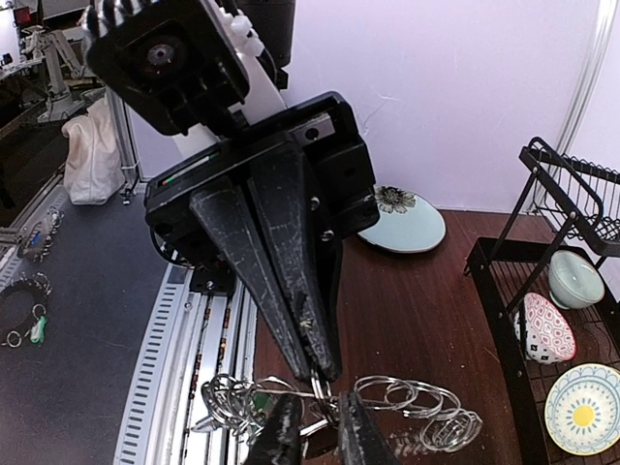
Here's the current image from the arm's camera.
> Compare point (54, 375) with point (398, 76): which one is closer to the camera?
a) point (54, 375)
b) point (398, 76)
a
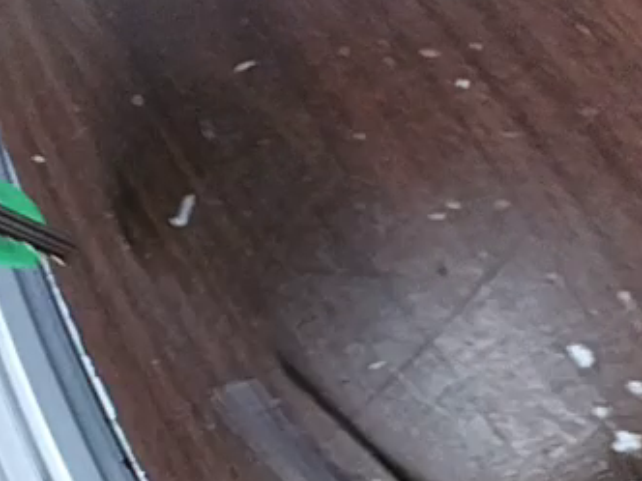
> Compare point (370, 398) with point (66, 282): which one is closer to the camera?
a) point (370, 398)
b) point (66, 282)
a
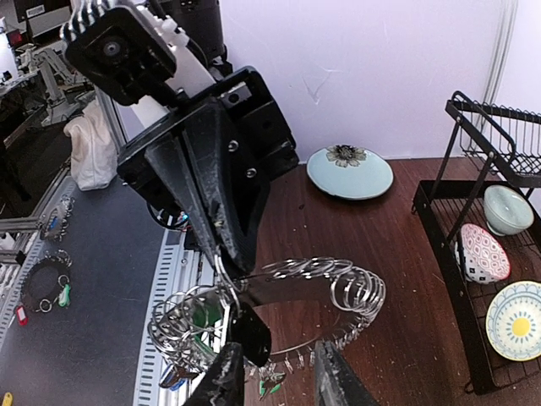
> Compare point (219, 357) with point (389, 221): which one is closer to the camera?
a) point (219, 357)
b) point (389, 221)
a
